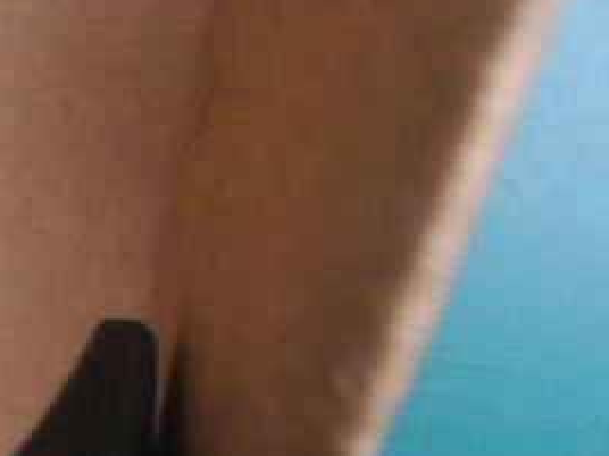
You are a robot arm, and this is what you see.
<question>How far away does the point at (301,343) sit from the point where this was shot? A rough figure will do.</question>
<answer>about 8 cm</answer>
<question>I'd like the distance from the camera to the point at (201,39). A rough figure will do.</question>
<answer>about 17 cm</answer>
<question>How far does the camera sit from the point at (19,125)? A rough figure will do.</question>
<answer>about 17 cm</answer>
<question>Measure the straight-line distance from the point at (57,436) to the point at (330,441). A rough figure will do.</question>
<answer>about 3 cm</answer>
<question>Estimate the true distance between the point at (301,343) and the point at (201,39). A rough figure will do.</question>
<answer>about 9 cm</answer>
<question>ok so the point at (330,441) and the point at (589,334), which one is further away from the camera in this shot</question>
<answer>the point at (589,334)</answer>
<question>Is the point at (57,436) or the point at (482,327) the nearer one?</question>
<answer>the point at (57,436)</answer>
